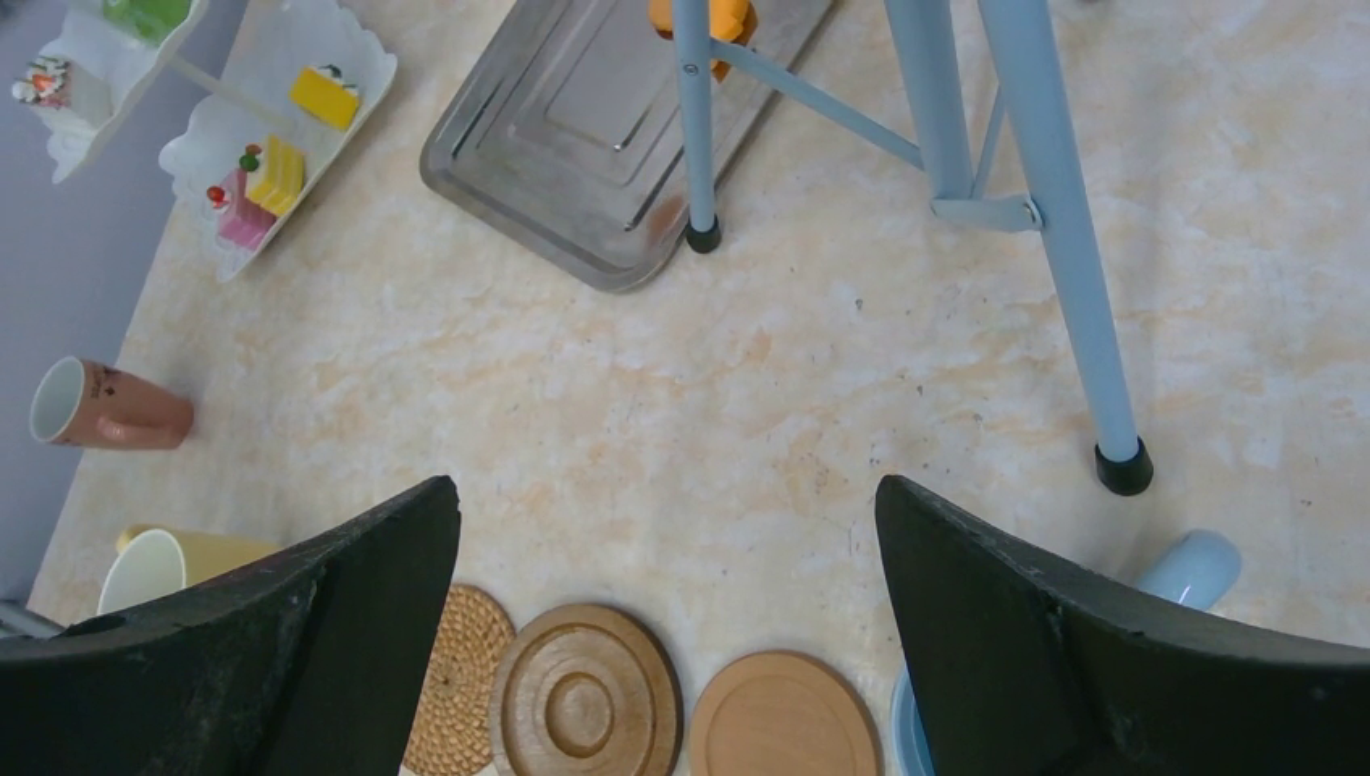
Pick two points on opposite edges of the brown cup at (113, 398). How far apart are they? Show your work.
True size ≈ 6.1 cm
Edges: (108, 448), (117, 371)
Apparent size = √((117 - 108)² + (448 - 371)²) = 78 px
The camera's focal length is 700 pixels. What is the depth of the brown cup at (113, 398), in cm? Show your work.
Distance from the camera = focal length × true size / apparent size = 700 × 6.1 / 78 = 54.7 cm
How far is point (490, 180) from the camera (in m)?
0.512
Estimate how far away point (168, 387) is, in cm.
63.1
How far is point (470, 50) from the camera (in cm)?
56.9
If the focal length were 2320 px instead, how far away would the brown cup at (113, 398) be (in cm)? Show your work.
Distance from the camera = focal length × true size / apparent size = 2320 × 6.1 / 78 = 181.4 cm
